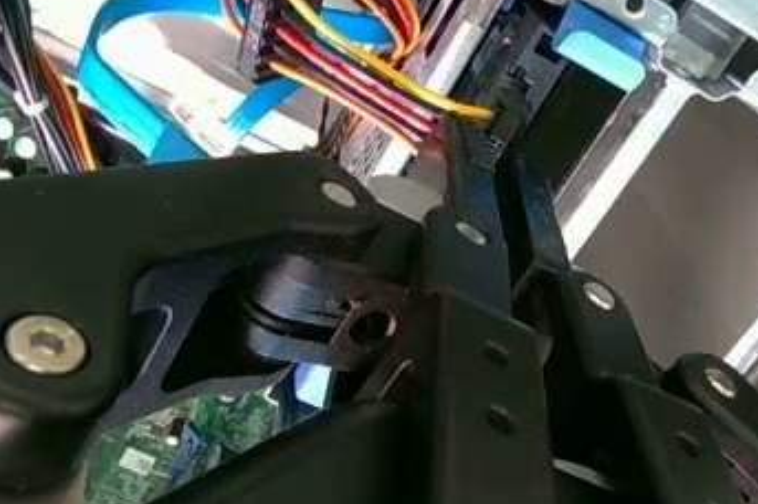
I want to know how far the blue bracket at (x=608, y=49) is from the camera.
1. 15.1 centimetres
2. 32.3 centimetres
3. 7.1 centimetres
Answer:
1. 15.1 centimetres
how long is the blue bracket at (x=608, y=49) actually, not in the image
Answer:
1.7 centimetres.
